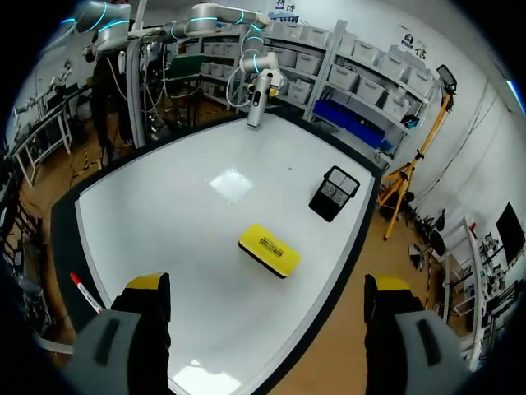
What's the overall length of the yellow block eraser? 10.5 centimeters.
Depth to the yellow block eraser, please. 29.6 centimeters.
